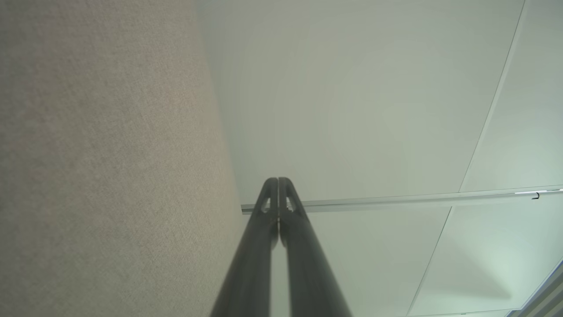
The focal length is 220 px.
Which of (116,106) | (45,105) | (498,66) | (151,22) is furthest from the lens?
(498,66)

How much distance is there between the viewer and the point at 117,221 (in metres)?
0.160

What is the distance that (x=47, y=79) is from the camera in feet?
0.376

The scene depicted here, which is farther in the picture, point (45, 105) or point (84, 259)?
point (84, 259)

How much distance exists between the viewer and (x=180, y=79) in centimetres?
26.9

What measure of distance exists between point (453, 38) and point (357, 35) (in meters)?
0.218

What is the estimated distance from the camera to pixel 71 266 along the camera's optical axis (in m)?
0.127

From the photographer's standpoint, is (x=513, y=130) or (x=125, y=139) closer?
(x=125, y=139)

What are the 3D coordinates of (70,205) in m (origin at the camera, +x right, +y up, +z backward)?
(-0.132, -0.023, -0.127)

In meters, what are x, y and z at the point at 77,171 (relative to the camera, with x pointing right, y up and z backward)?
(-0.131, -0.002, -0.132)

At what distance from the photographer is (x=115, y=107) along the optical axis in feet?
0.529

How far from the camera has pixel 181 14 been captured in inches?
11.29

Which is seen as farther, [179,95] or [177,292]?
[179,95]

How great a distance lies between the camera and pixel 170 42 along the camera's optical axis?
0.249m

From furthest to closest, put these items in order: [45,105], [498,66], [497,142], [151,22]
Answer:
1. [497,142]
2. [498,66]
3. [151,22]
4. [45,105]

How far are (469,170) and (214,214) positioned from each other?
2.343 ft

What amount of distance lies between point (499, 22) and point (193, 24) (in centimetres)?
65.1

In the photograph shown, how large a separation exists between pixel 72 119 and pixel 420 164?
706mm

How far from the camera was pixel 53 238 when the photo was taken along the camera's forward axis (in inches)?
4.66

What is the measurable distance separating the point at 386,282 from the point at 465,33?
0.854m

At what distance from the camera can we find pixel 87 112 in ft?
0.456

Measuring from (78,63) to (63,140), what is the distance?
0.171 feet

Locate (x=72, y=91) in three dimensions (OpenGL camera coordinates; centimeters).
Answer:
(-13.3, 4.9, -12.9)
